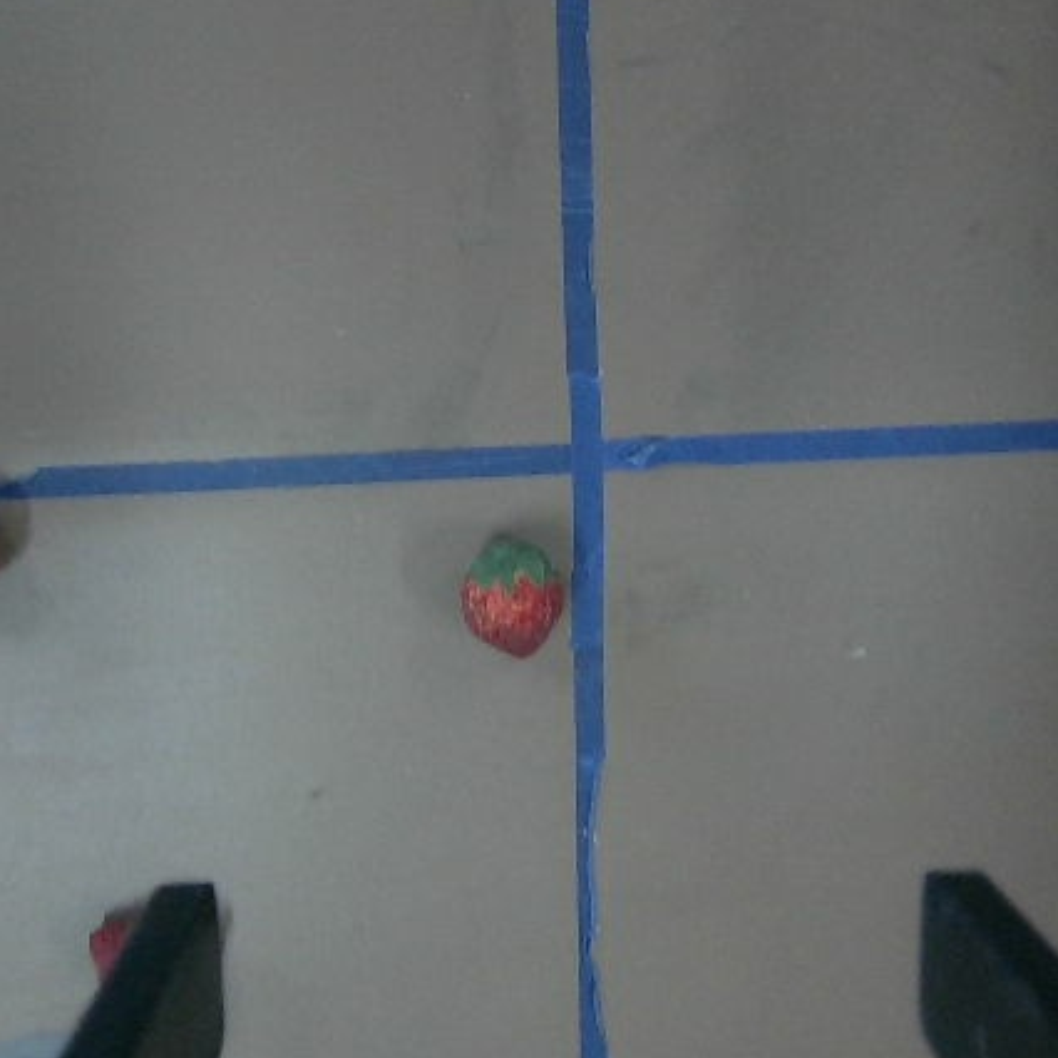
Grasp planning: width of the strawberry at x=512, y=594? Report lengths in millimeters. 30
Find the distance between the strawberry at x=512, y=594 and the camera. Report lengths in millimeters. 344
